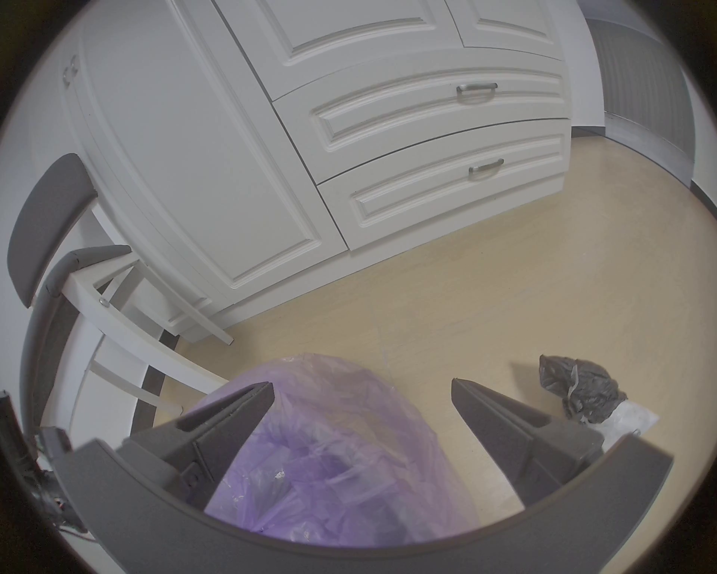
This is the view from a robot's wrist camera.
Question: Compare the spot at pixel (525, 269) with the spot at pixel (230, 159): which one is closer to the camera?
Answer: the spot at pixel (230, 159)

Question: Report the depth value at the spot at pixel (447, 343).
Answer: 33.0 centimetres

Question: The spot at pixel (503, 381) is how far from the camera?
Answer: 24.7 centimetres

Question: Let me know the depth of the spot at pixel (324, 352).
Answer: 42.1 centimetres

Question: What is the distance between the camera and the spot at pixel (209, 238)?
Answer: 39.0 centimetres

Question: What depth would a depth sensor at the camera report for the spot at pixel (419, 124)?
Answer: 30.2 centimetres

